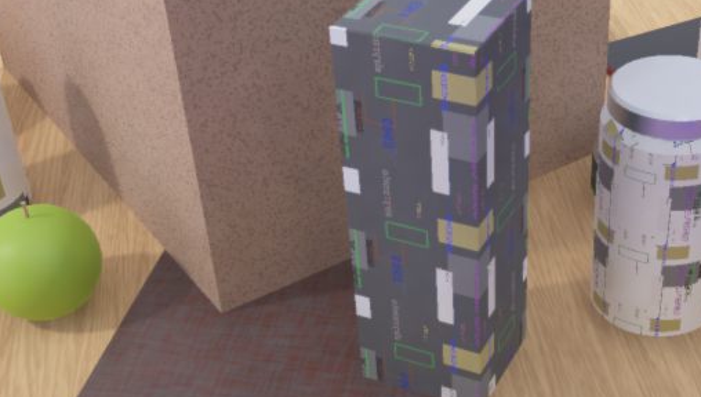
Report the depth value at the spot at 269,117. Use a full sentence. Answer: The estimated depth of the spot at 269,117 from the camera is 0.659m.
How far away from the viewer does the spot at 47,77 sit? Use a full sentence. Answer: Measured from the camera, the spot at 47,77 is 0.874m away.
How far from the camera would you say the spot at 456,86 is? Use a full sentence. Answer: The spot at 456,86 lies at roughly 0.513m from the camera.
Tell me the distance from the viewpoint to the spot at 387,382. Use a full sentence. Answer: The spot at 387,382 lies at roughly 0.641m from the camera.
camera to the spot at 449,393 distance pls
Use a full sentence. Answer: The estimated depth of the spot at 449,393 from the camera is 0.621m.
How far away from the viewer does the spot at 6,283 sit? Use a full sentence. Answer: Seen from the camera, the spot at 6,283 lies at a depth of 0.676m.
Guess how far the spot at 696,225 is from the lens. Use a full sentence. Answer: The camera is separated from the spot at 696,225 by 0.606m.
